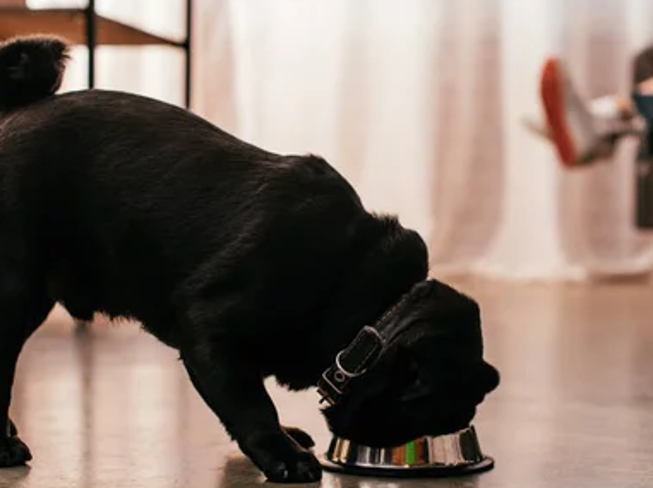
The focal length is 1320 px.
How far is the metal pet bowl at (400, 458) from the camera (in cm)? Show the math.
Edges: (321, 461), (481, 448)
True span ≈ 14.3 cm
Span in the image = √((481 - 321)² + (461 - 448)²) = 161 px
Distance from the camera = focal length · true span / span in the image = 1320 · 14.3 / 161 = 117.2 cm
